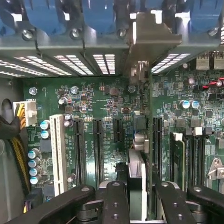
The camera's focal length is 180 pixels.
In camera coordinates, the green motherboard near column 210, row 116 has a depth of 19.0cm.
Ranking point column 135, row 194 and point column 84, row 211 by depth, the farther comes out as point column 135, row 194.
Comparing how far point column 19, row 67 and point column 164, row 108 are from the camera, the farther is point column 164, row 108.
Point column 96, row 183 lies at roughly 19.8cm from the camera.
